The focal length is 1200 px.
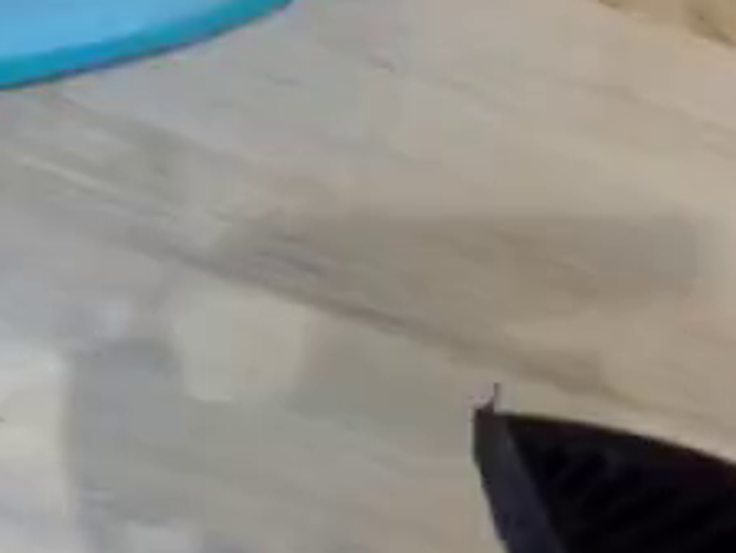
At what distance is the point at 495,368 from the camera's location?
44.8cm

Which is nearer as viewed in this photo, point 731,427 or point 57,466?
point 57,466

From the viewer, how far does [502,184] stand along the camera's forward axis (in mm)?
448

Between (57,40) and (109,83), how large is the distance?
51 millimetres

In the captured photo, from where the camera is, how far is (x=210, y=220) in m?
0.435

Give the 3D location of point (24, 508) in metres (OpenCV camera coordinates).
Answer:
(-0.126, 0.086, 0.427)

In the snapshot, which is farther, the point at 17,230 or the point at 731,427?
the point at 731,427

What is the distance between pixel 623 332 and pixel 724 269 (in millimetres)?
43

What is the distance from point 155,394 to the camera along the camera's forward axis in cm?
43.3

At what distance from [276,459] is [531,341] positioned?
10.3cm

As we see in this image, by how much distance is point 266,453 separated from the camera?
438mm

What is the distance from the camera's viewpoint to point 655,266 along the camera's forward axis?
0.455 meters

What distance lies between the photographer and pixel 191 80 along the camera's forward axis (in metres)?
0.434

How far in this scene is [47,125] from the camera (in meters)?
0.428

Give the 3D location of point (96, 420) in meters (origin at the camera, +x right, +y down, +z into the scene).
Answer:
(-0.100, 0.053, 0.430)

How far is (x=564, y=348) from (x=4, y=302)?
0.205 m

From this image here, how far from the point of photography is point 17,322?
1.399 feet

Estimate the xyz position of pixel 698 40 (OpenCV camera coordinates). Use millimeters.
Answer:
(117, -85, 457)

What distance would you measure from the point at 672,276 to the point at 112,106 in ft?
0.697
